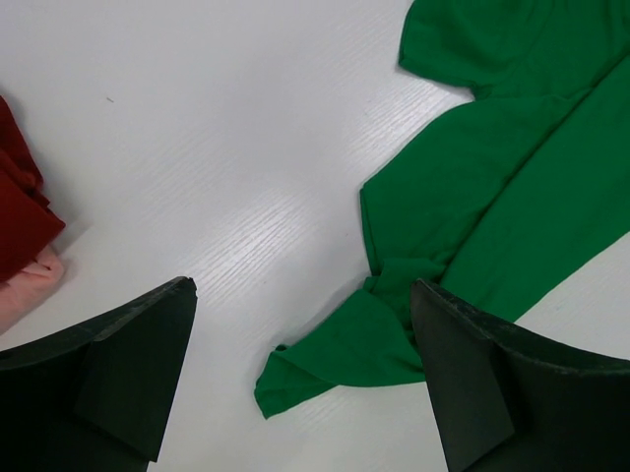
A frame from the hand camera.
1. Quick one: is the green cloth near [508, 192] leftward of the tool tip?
no
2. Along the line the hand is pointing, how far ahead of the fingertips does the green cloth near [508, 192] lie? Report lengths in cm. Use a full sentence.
Along the gripper's pointing direction, the green cloth near [508, 192] lies ahead of the fingertips by 14.4 cm.
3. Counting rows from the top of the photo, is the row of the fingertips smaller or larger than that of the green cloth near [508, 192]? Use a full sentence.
The row number is larger for the fingertips.
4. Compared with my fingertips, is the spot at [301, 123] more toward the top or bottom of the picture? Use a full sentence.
The spot at [301, 123] is closer to the top edge than the fingertips.
